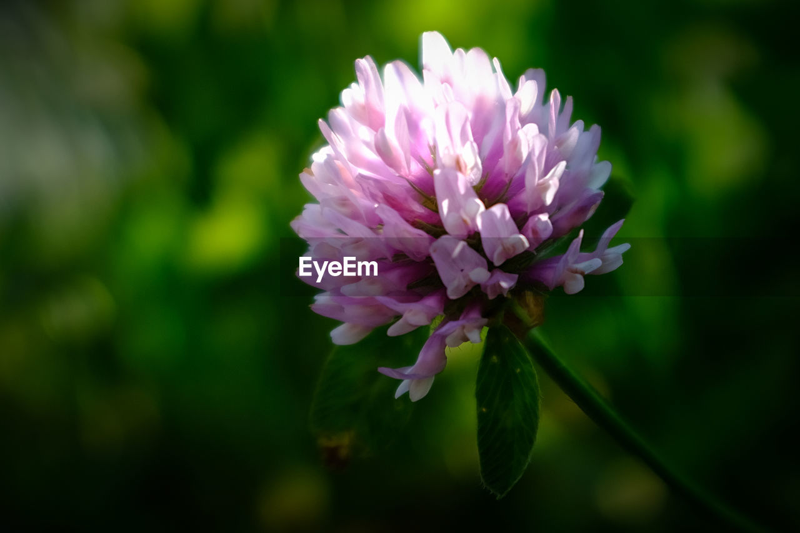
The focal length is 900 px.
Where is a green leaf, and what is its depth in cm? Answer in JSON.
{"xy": [505, 410], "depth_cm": 7.4}
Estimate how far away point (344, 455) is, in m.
0.081
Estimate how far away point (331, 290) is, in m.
0.076
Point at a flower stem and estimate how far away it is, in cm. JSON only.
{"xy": [629, 433], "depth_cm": 7.1}
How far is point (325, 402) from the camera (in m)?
0.082
